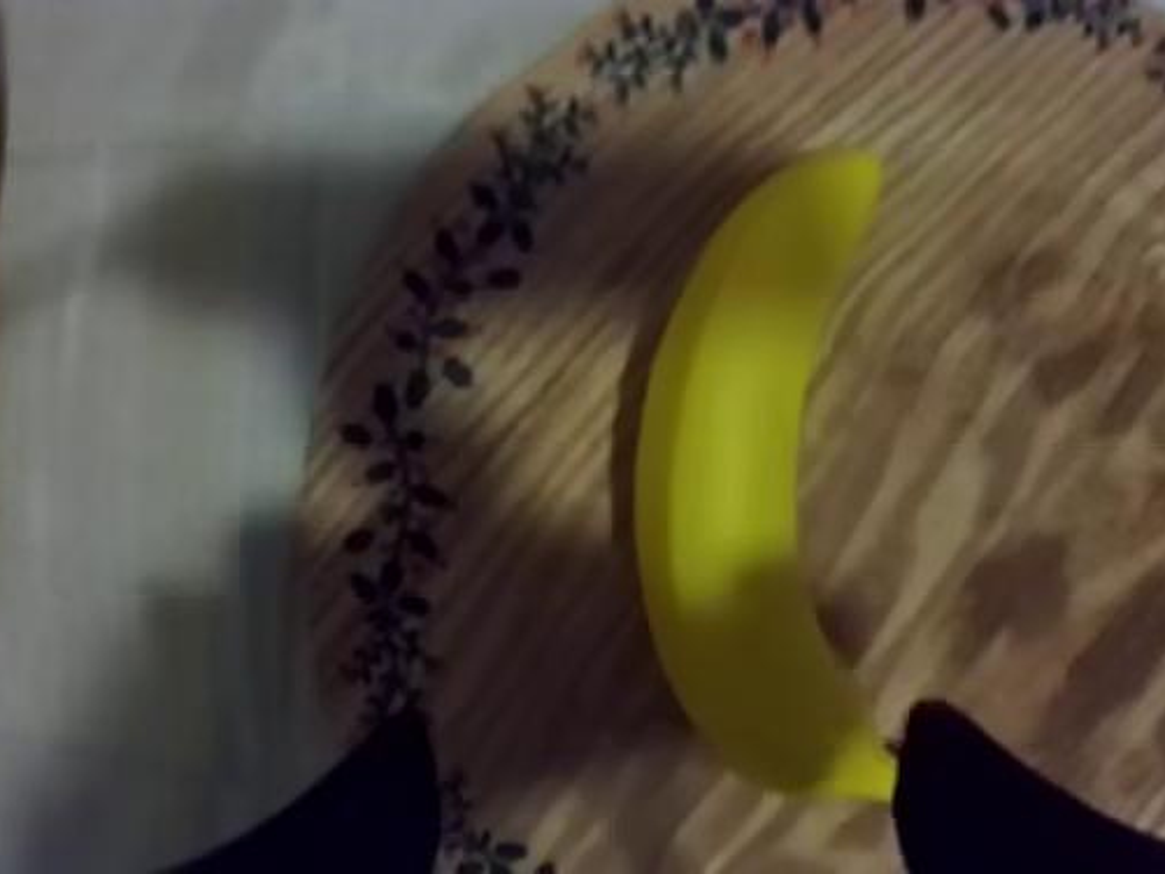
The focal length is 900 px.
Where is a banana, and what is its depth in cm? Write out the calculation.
Location: (766, 691)
Endpoints: (754, 191), (768, 786)
Apparent size = √((768 - 754)² + (786 - 191)²) = 595 px
Actual size ≈ 14.7 cm
Distance from the camera = focal length · actual size / apparent size = 900 · 14.7 / 595 = 22.2 cm
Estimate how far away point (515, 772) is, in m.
0.227
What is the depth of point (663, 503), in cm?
20.6
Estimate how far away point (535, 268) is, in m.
0.218
